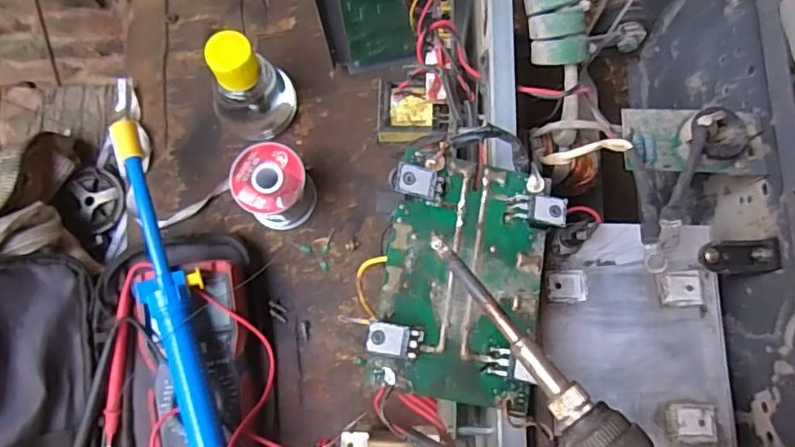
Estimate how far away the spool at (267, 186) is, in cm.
50.3
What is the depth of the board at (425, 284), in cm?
28.6
